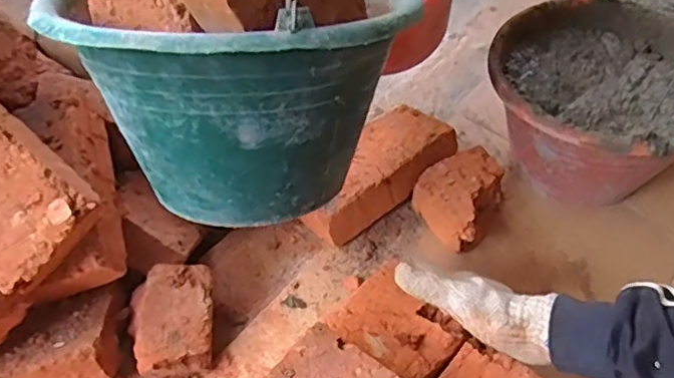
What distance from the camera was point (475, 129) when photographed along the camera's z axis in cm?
76.7

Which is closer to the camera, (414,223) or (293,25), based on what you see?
(293,25)

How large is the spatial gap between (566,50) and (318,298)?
0.38 metres

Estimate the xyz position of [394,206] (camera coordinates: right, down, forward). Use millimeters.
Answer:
(65, 19, 681)

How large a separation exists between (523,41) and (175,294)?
1.471 ft

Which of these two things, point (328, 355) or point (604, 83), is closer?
point (328, 355)

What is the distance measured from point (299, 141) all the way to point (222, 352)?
0.929 feet

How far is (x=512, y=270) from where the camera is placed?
657mm

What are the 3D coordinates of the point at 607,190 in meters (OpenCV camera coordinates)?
(0.295, 0.001, 0.648)

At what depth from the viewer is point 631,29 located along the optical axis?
66.0cm

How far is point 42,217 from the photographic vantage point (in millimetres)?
513

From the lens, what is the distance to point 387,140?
27.94 inches

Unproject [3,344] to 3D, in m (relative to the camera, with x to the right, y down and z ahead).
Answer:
(-0.301, 0.141, 0.556)

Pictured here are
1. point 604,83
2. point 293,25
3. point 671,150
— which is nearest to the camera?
point 293,25

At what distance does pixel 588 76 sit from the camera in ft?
2.10

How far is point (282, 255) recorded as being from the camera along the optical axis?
688 millimetres

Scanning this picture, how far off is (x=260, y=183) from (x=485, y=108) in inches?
17.44

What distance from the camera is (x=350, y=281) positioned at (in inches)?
25.70

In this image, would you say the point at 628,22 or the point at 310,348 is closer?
the point at 310,348

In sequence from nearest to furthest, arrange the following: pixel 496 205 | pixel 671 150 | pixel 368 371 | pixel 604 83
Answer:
pixel 368 371 → pixel 671 150 → pixel 604 83 → pixel 496 205

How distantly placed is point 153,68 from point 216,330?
328 mm

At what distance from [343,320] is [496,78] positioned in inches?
11.47

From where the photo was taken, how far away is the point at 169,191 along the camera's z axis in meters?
0.47
